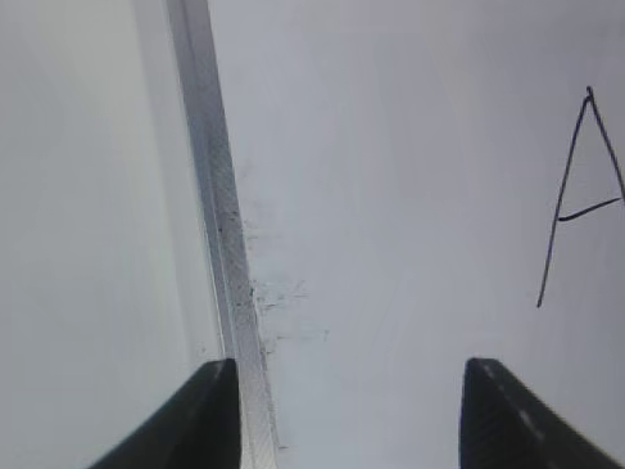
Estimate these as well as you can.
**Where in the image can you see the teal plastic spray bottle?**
The camera can't see the teal plastic spray bottle from here.

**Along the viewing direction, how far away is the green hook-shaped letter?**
I don't see a green hook-shaped letter.

**Quick one: depth of the angular capital letter?**
about 313mm

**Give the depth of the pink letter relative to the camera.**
There isn't a pink letter in this view.

